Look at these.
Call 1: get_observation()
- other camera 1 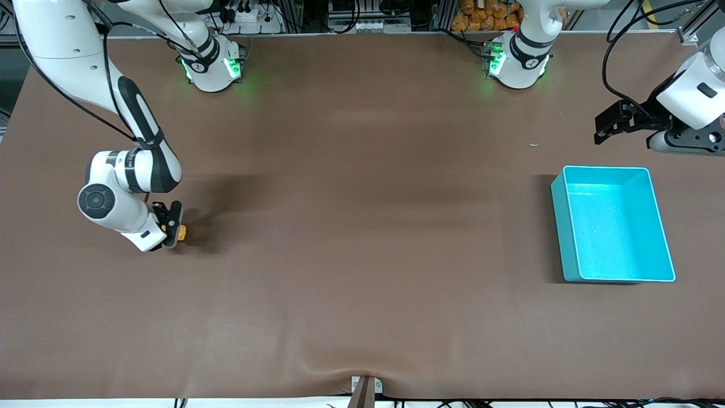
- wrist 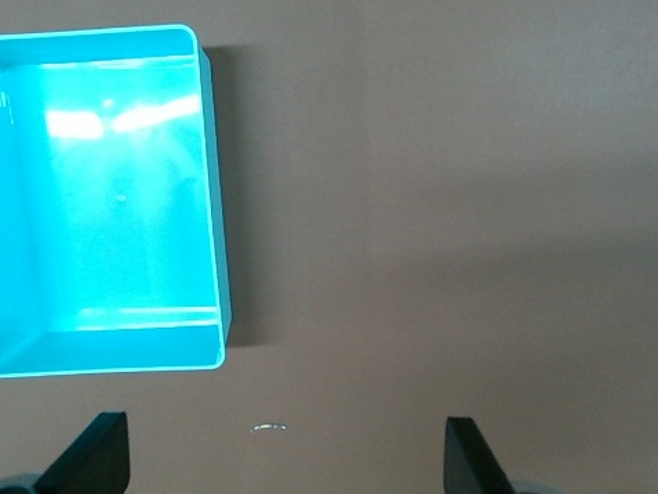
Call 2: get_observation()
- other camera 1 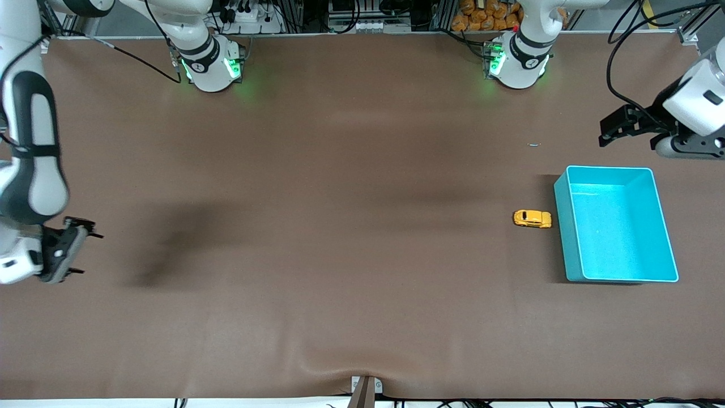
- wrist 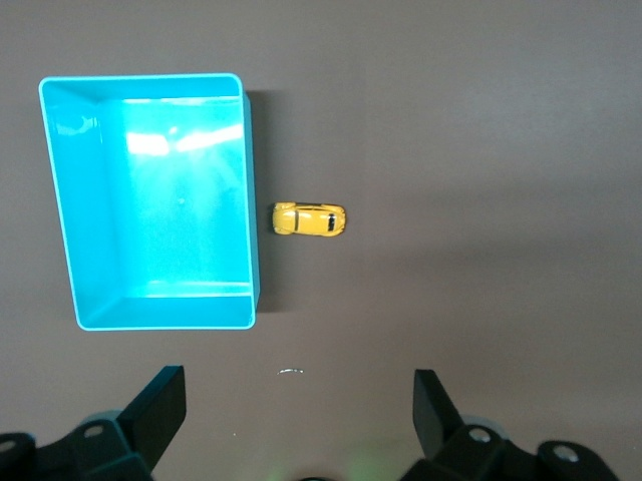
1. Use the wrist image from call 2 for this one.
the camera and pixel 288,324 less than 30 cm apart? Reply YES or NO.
NO.
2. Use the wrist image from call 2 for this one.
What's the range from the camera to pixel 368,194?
Roughly 58.3 cm.
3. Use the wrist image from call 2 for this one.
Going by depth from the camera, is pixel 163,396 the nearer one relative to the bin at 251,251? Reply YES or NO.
YES.
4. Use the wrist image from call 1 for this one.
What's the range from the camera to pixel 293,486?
Somewhere near 67.0 cm.
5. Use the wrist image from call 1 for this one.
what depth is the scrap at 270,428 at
65.3 cm from the camera.
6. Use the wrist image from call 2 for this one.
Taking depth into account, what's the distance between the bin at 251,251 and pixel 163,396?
About 39.3 cm apart.
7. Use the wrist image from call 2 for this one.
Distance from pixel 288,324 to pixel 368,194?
Looks like 24.2 cm.
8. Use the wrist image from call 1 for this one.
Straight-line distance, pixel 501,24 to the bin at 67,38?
About 42.6 cm apart.
